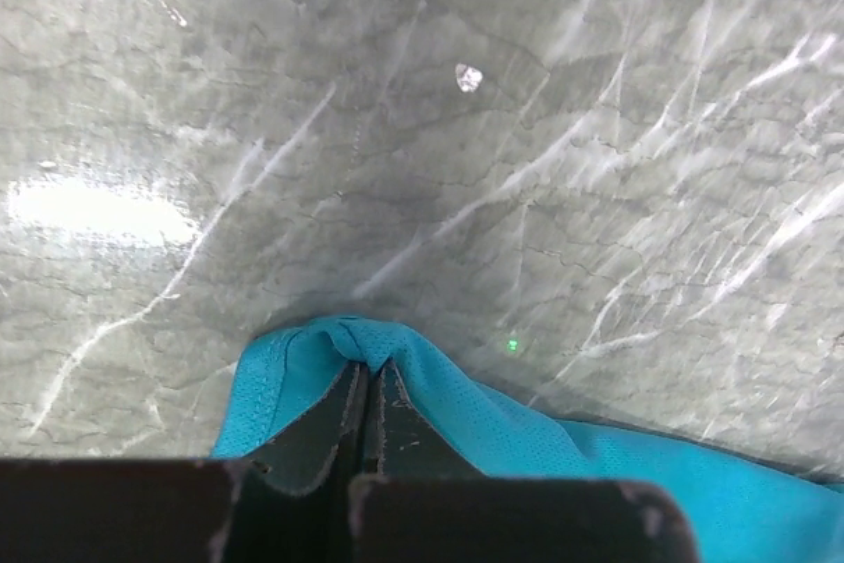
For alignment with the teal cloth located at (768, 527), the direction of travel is right.
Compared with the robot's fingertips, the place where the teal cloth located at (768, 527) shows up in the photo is lower.
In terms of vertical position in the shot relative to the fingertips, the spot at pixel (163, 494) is further down.
